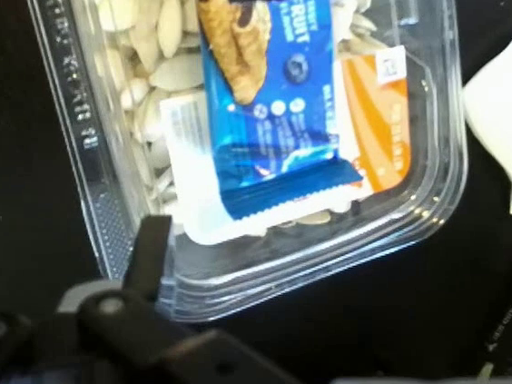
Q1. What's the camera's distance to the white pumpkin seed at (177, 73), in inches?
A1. around 9 inches

